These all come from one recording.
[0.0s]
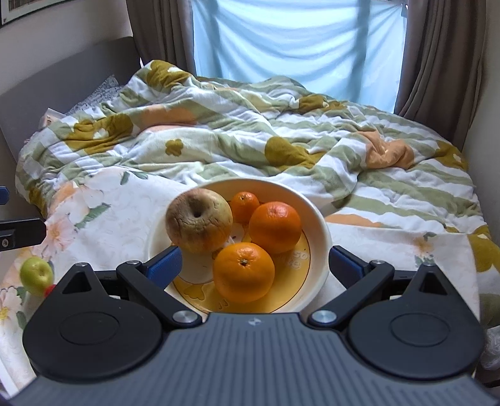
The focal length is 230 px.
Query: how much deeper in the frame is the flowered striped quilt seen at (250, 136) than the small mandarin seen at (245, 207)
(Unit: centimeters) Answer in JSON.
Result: {"estimate_cm": 43.5}
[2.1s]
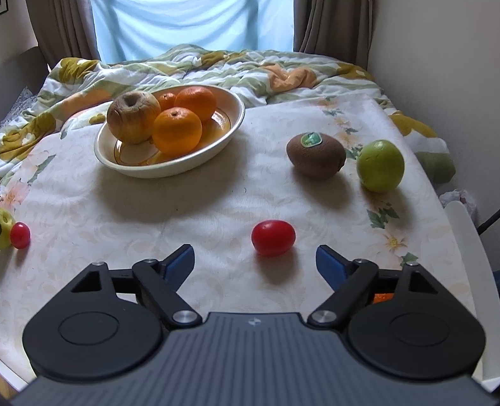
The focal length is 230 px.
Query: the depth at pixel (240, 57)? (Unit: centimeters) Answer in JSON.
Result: {"estimate_cm": 92.4}
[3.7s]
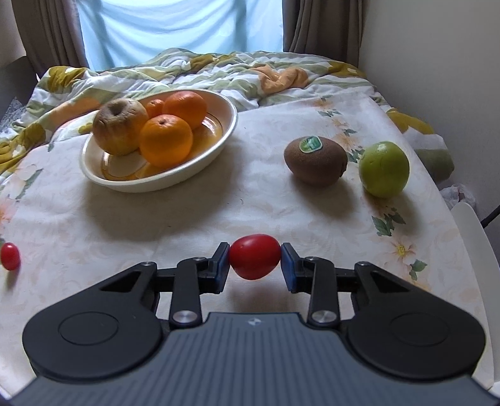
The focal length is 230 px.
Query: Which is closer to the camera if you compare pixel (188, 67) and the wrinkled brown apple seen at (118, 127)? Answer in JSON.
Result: {"estimate": "wrinkled brown apple seen at (118, 127)"}
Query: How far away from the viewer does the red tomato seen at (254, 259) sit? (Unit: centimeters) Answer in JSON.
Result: {"estimate_cm": 12.3}
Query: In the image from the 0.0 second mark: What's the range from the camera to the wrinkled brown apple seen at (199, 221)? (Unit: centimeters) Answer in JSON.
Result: {"estimate_cm": 22.3}
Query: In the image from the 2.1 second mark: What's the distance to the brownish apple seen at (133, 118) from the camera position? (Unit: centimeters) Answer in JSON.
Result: {"estimate_cm": 23.3}
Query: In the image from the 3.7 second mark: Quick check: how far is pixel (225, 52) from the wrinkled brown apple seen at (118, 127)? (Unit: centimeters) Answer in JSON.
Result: {"estimate_cm": 132.8}
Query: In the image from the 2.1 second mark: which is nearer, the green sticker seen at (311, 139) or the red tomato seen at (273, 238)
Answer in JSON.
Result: {"estimate": "red tomato"}
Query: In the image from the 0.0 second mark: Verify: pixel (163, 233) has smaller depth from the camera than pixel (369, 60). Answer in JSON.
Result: {"estimate": true}
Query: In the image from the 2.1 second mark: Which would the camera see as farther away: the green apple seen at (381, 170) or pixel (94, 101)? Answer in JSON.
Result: {"estimate": "pixel (94, 101)"}
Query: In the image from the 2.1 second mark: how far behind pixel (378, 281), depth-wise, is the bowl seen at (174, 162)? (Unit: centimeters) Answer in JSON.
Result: {"estimate_cm": 12.7}
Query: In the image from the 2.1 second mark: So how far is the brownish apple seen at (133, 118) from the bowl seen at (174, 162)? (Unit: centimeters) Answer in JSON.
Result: {"estimate_cm": 9.1}
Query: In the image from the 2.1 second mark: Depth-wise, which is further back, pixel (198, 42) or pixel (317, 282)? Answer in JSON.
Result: {"estimate": "pixel (198, 42)"}
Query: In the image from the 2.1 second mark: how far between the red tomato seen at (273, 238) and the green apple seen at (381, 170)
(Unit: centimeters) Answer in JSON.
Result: {"estimate_cm": 12.4}
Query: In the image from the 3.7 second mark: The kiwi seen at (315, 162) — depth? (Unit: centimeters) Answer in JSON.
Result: {"estimate_cm": 19.8}
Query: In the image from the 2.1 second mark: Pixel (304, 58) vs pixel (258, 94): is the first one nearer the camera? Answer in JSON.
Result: {"estimate": false}
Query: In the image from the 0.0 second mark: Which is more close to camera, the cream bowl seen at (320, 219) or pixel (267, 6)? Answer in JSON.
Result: {"estimate": "cream bowl seen at (320, 219)"}
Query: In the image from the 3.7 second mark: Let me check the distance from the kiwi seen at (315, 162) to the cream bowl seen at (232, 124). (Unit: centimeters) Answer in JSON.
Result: {"estimate_cm": 9.7}
